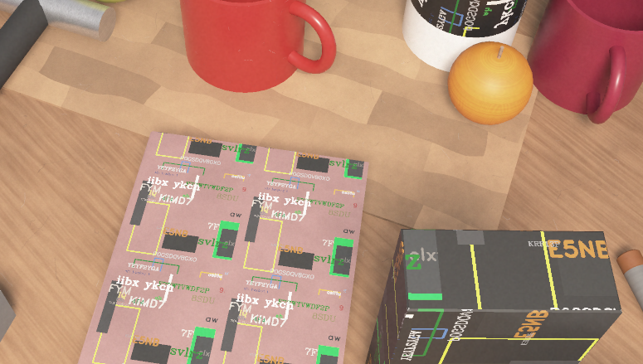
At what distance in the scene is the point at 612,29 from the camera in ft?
1.790

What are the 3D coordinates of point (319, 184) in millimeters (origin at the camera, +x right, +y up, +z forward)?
(-2, -2, 536)

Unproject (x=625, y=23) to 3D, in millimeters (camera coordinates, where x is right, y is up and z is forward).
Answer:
(234, 122, 635)

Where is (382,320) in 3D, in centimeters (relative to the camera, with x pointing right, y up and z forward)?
(3.0, -6.9, 41.0)

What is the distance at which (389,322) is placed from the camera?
0.386 m

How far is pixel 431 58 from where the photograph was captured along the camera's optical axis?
630 millimetres

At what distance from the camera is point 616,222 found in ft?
1.867

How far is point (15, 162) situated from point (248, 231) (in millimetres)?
180

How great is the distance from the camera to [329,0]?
0.668 meters

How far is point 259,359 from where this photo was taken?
47.0 centimetres

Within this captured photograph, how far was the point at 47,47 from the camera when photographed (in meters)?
0.625

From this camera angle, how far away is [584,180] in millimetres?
587

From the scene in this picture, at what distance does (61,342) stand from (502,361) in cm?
26.8

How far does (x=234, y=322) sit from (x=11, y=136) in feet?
0.740

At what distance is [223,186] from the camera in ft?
1.745

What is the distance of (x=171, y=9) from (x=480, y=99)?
0.256 metres

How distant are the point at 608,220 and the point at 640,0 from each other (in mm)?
171

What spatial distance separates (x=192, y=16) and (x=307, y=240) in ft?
0.580
